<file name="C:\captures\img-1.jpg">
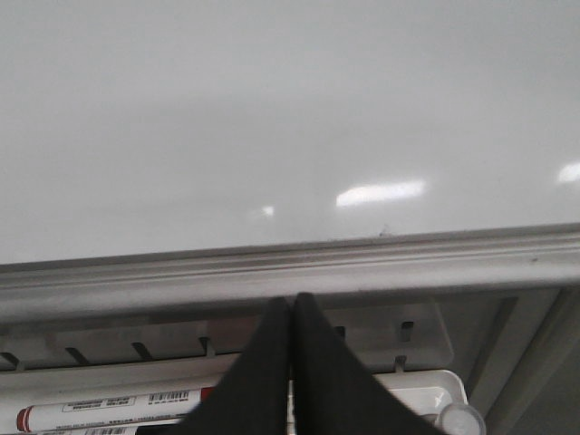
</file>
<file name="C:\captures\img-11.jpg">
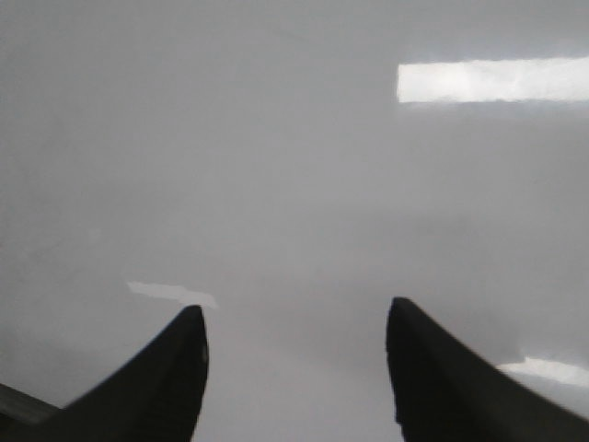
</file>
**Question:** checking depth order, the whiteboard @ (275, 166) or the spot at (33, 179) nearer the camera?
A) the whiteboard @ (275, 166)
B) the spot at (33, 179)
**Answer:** A) the whiteboard @ (275, 166)

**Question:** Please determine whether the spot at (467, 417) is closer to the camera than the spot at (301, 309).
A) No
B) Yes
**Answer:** B) Yes

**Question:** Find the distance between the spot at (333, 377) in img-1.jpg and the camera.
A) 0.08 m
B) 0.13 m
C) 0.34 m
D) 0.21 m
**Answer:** A) 0.08 m

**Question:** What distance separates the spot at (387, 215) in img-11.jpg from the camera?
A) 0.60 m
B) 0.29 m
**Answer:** B) 0.29 m

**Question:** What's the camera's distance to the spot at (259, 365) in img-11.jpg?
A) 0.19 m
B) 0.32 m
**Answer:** B) 0.32 m

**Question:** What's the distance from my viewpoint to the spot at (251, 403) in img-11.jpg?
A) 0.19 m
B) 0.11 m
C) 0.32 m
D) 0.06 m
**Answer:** C) 0.32 m

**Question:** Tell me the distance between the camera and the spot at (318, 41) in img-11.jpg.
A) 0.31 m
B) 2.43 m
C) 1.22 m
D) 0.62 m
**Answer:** A) 0.31 m

